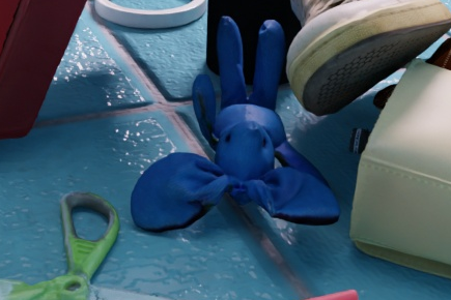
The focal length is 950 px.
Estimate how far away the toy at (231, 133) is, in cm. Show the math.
Edges: (272, 20), (273, 217)
True span ≈ 11.4 cm
Span in the image = √((273 − 272)² + (217 − 20)²) = 197 px
Distance = focal length × true span / span in the image = 950 × 11.4 / 197 = 55.0 cm
